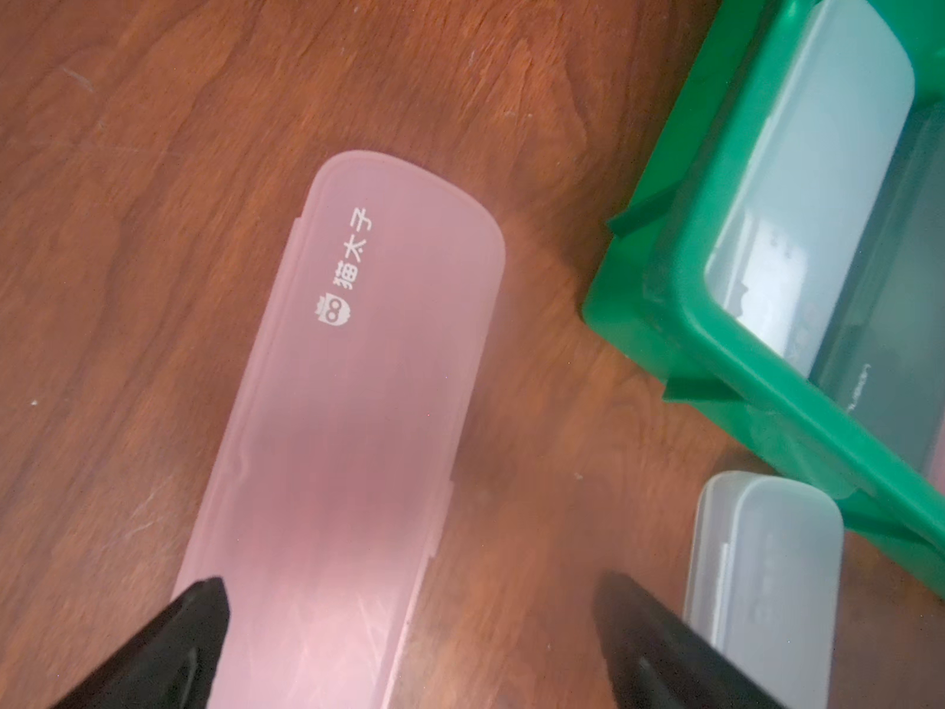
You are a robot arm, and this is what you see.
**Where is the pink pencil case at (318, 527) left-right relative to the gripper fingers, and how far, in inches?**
1.2 inches to the left.

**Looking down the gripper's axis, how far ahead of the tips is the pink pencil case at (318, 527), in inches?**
Approx. 1.2 inches.

